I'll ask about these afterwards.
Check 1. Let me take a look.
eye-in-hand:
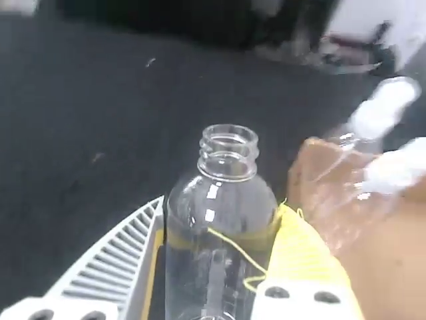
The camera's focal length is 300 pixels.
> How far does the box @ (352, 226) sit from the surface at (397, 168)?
My estimate is 11.0 cm.
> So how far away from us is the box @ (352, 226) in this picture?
Depth: 28.8 cm.
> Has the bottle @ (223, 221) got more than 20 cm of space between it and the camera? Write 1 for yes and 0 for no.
0
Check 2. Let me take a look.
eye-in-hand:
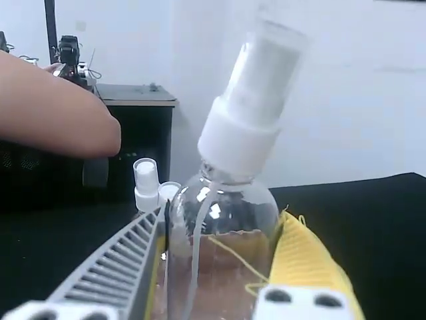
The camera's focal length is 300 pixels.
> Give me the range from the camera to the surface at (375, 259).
The depth is 41.0 cm.
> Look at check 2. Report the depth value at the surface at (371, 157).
It's about 78.0 cm away.
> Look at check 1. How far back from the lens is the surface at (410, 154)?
18.8 cm from the camera.
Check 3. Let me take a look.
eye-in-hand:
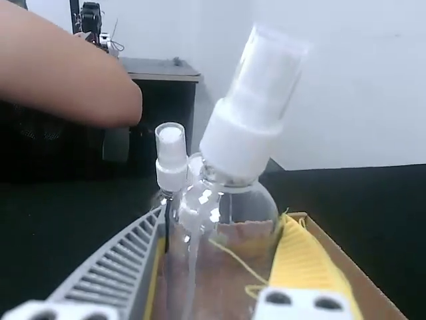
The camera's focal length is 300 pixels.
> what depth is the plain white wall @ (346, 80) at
About 87.3 cm from the camera.
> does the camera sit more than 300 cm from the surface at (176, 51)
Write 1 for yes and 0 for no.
0
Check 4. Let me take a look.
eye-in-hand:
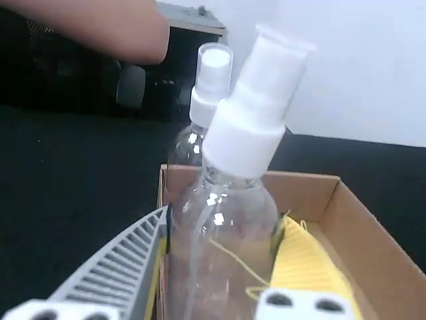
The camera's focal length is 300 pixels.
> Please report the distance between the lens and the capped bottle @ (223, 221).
10.0 cm or so.
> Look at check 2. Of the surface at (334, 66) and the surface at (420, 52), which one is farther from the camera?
The surface at (334, 66) is further.
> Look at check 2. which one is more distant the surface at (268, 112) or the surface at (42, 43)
That's the surface at (42, 43).
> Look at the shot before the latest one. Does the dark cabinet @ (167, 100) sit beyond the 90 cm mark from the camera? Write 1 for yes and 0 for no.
1
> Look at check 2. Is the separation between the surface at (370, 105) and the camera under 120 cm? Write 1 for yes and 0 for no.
1
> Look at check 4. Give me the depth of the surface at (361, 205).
Close to 23.5 cm.
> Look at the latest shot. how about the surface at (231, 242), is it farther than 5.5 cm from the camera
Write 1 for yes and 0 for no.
1
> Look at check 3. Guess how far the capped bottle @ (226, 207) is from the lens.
10.0 cm.
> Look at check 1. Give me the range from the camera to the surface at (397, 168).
The camera is 19.6 cm from the surface at (397, 168).
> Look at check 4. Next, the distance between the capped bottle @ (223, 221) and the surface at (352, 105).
Looks like 92.2 cm.
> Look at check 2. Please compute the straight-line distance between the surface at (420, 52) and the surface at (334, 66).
Close to 22.7 cm.
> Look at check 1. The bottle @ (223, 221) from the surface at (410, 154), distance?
The distance is about 15.1 cm.
